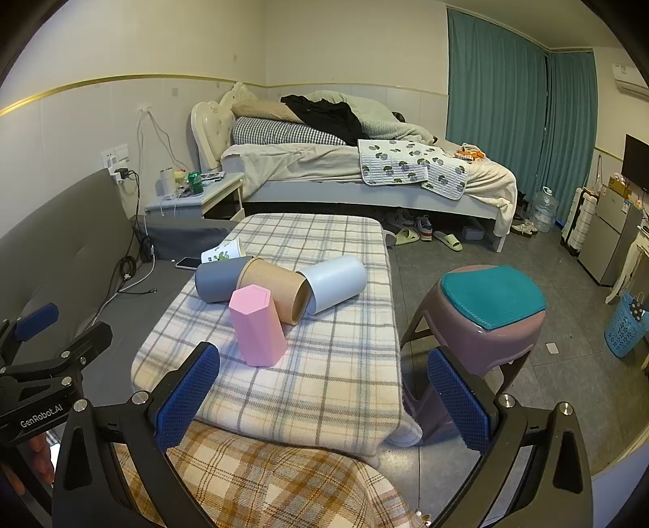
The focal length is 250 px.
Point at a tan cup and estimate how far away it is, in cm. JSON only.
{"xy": [289, 288], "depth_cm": 33.3}
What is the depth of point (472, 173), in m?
1.230
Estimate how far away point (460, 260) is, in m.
1.422
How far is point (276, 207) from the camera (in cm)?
164.4
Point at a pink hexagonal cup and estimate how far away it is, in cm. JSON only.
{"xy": [253, 314], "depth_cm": 26.3}
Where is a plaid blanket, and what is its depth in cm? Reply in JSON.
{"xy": [332, 393], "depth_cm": 27.7}
